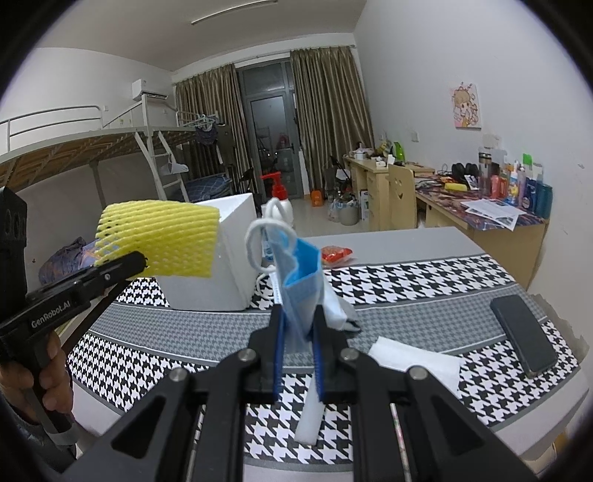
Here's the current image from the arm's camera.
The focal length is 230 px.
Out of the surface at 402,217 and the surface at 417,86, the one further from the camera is the surface at 417,86.
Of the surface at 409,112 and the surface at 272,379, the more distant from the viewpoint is the surface at 409,112.
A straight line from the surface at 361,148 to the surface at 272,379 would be 364 cm long.
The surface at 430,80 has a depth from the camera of 120 cm.
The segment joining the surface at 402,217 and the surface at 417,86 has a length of 146 cm.
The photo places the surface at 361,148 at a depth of 315 cm.
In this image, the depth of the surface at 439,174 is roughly 126 cm.
